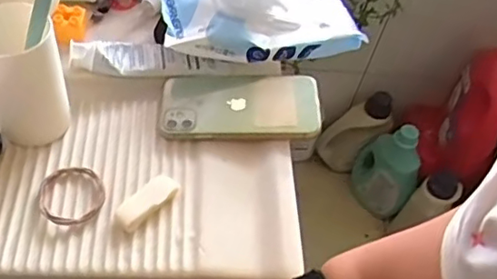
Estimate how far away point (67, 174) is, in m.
0.497
